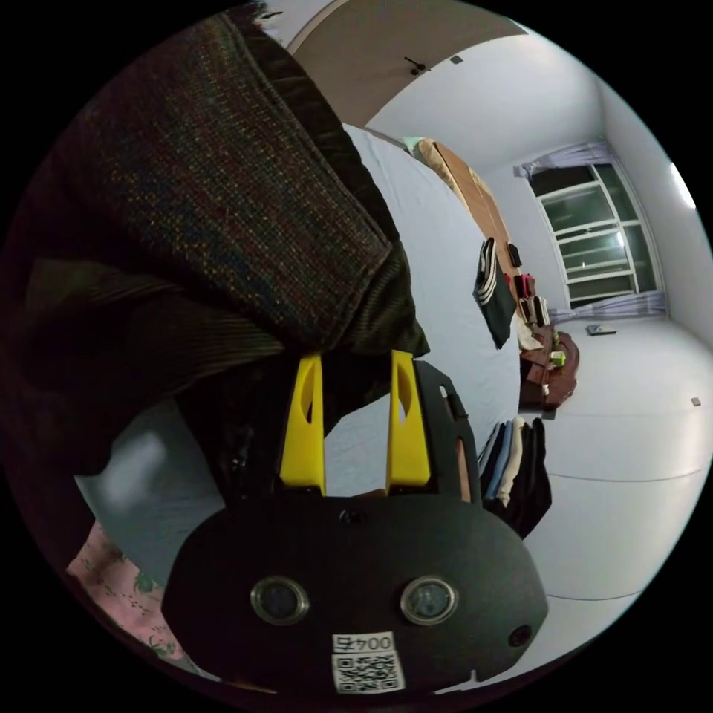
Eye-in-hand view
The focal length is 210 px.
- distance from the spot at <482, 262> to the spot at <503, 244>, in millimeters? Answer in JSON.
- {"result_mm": 1743}
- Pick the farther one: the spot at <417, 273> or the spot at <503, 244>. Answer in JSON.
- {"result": "spot at <503, 244>"}
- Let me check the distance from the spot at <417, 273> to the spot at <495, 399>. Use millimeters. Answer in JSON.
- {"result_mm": 471}
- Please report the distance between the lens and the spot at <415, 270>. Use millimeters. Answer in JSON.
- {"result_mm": 371}
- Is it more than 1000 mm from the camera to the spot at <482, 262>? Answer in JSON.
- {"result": false}
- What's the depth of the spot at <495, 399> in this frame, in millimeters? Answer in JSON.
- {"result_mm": 571}
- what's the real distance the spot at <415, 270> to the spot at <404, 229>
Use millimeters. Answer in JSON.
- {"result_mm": 92}
